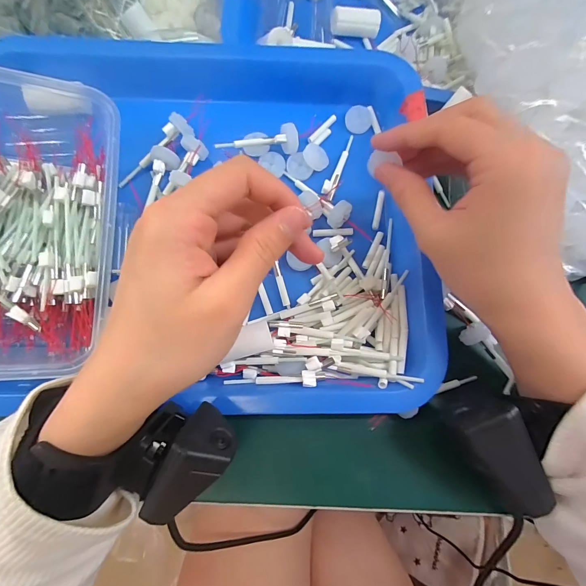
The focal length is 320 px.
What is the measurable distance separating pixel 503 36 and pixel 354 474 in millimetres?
332

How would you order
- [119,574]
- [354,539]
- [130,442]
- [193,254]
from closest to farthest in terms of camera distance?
[193,254] < [130,442] < [354,539] < [119,574]

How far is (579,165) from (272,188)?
0.661 feet

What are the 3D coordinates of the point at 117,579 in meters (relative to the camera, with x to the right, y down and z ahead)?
(-0.298, 0.486, 0.515)

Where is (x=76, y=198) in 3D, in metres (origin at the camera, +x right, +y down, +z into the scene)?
(-0.131, -0.057, 0.193)

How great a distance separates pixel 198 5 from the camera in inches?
11.16

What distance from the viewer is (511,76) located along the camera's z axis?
0.761ft

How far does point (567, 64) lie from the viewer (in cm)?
21.2

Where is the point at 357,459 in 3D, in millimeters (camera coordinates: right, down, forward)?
(43, 112, 207)

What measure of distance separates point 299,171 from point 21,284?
0.645ft

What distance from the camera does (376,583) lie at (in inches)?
13.15

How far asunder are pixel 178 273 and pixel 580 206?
248 millimetres

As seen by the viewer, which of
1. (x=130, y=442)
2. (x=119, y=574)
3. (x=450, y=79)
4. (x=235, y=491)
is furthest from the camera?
(x=119, y=574)

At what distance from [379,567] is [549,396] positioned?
315 millimetres

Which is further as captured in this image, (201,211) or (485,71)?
(485,71)

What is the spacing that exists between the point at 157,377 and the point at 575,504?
0.758 feet

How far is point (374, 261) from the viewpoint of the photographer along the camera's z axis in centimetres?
23.9

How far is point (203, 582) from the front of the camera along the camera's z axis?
315 millimetres

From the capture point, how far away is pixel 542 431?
0.163 metres

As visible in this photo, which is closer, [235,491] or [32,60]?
[235,491]

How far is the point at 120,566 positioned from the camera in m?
0.525

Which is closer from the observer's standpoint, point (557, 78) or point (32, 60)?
point (557, 78)

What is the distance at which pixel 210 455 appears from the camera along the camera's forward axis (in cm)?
14.9
